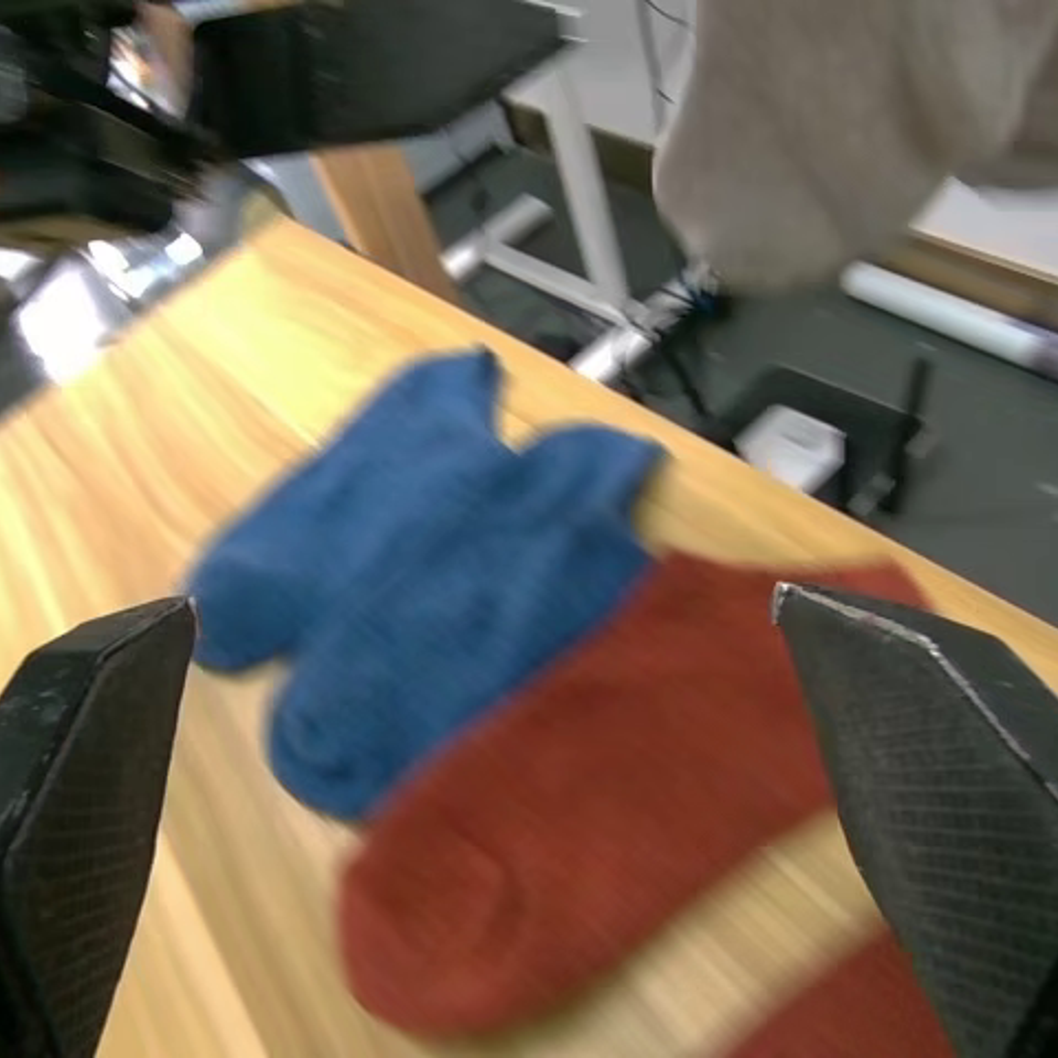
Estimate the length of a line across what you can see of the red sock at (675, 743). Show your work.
Actual size ~ 19.3 cm
Opposite edges: (368, 1006), (886, 564)
Apparent size = sqrt((886 - 368)**2 + (1006 - 564)**2) = 681 px
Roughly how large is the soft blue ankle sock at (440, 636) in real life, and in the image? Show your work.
Actual size ~ 17.6 cm
Opposite edges: (276, 772), (662, 453)
Apparent size = sqrt((662 - 276)**2 + (772 - 453)**2) = 501 px
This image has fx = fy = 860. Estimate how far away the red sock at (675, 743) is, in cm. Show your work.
Depth = focal length * actual size / apparent size = 860 * 19.3 / 681 = 24.4 cm
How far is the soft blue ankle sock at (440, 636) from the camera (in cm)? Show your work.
Depth = focal length * actual size / apparent size = 860 * 17.6 / 501 = 30.2 cm
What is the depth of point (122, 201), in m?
0.135
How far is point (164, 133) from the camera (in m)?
0.134
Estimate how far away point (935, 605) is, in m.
0.238
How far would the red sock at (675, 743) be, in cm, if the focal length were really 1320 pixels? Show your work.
Depth = focal length * actual size / apparent size = 1320 * 19.3 / 681 = 37.4 cm
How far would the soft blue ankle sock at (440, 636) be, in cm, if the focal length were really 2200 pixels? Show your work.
Depth = focal length * actual size / apparent size = 2200 * 17.6 / 501 = 77.3 cm
